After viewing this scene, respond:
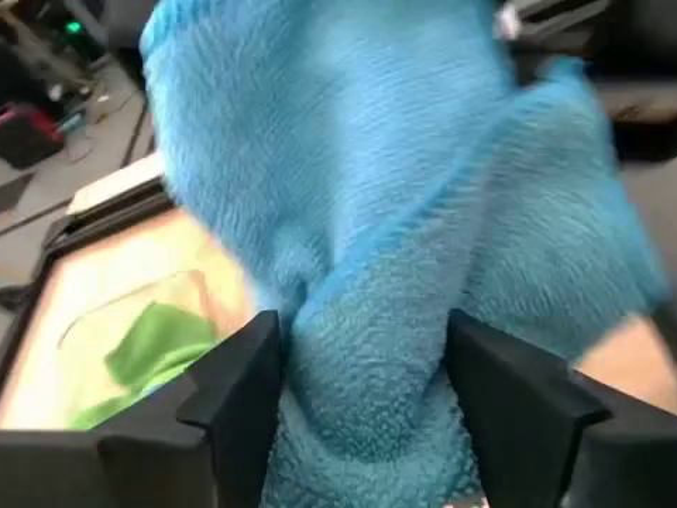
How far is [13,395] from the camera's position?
1.913 ft

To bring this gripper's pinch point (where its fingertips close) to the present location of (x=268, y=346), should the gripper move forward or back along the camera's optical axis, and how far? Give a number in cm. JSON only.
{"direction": "back", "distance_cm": 2.0}

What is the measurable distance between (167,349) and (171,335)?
13 millimetres

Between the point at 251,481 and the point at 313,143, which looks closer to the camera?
the point at 251,481

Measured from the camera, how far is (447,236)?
0.092 meters

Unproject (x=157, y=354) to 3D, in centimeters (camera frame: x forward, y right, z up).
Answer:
(41.1, -16.7, -9.3)

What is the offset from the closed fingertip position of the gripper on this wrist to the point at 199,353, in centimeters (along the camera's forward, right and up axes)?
(29.9, -13.1, -7.0)

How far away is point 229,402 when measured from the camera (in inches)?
2.62

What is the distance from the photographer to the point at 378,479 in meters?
0.092

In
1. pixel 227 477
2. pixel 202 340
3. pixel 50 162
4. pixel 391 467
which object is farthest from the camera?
pixel 50 162

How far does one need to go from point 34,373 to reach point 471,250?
0.680 metres

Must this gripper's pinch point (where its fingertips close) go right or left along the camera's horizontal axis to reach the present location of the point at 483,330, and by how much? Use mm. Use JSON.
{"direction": "right", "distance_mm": 24}

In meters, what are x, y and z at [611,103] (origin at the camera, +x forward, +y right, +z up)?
(0.136, 0.079, 0.044)

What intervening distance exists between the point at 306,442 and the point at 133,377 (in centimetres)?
36.7

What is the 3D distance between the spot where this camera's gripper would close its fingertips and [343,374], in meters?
0.020

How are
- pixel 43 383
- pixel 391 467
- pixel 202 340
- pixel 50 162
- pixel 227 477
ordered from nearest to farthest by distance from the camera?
pixel 227 477, pixel 391 467, pixel 202 340, pixel 43 383, pixel 50 162

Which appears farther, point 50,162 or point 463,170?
point 50,162

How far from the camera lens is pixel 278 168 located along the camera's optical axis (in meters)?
0.103

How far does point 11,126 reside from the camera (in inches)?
137.58

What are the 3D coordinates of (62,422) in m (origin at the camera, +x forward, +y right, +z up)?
(0.515, -0.323, -0.198)

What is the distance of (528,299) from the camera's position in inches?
3.90

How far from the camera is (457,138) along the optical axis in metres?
0.097

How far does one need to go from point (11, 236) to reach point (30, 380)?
122.41 inches

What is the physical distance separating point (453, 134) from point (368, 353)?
1.90 inches

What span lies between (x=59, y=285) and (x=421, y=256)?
0.759m

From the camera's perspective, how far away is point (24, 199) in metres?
3.366
